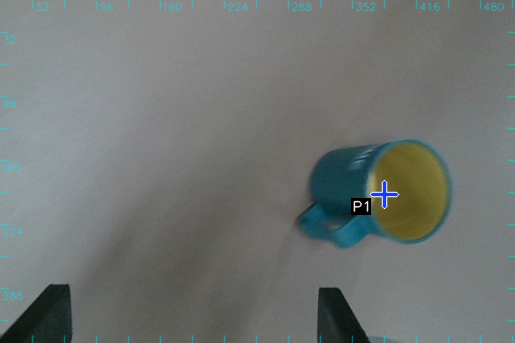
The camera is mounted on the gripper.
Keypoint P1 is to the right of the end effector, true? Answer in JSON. {"value": true}
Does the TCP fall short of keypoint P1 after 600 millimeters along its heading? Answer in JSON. {"value": false}
